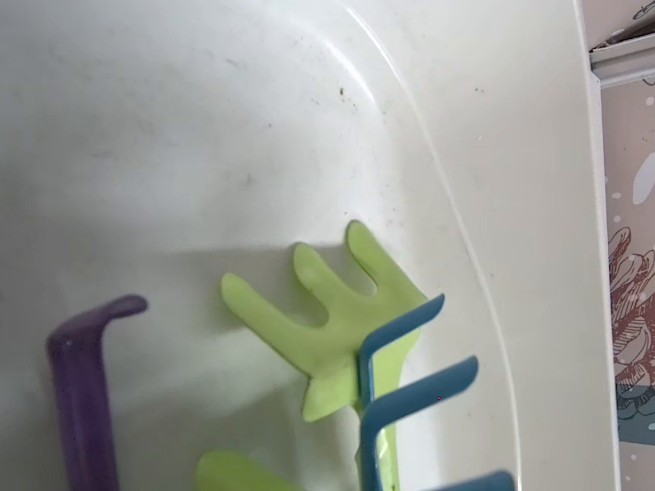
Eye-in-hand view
### What is the distance between the camera and the storage box near [141, 62]? Answer in mm. Just the number.
124

### Pixel [443, 477] is how far from the camera? Answer in mm. Just the number.
198

### Tell me the distance from the viewpoint to pixel [334, 397]. Answer in mm. Just the number.
121

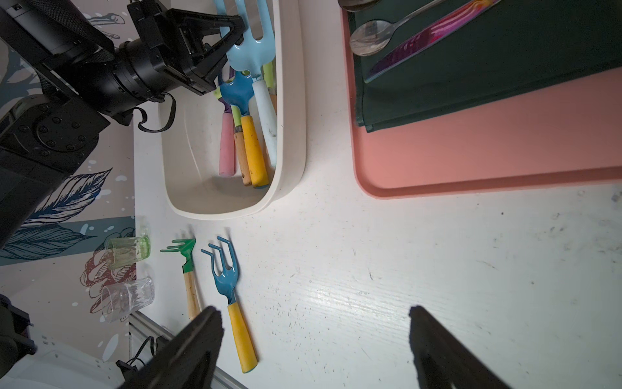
### What is the distance between the camera and the spoon near [370, 39]? Answer in mm. Just the number.
238

### Pixel [435, 176] is how far from the camera? Answer in mm. Just the number.
221

### Tell me the distance from the viewpoint to the knife near [431, 35]. Answer in mm. Just the number.
217

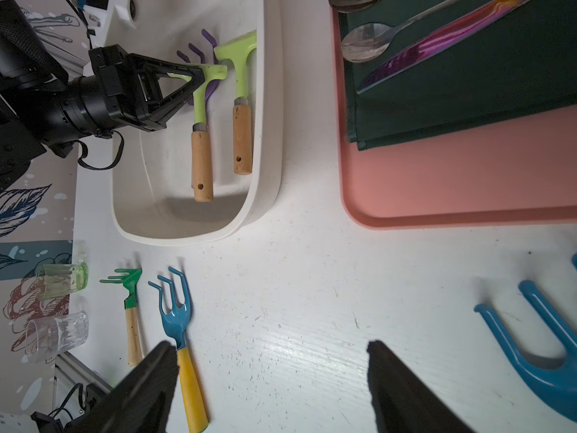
### What is the distance between the camera and the storage box near [270, 149]? Answer in mm. Just the number.
237

### Pixel [71, 217] is how far from the camera? Answer in mm. Just the number.
634

### Tell me the distance from the viewpoint to the light green rake near [202, 161]. Answer in mm. Just the number.
297

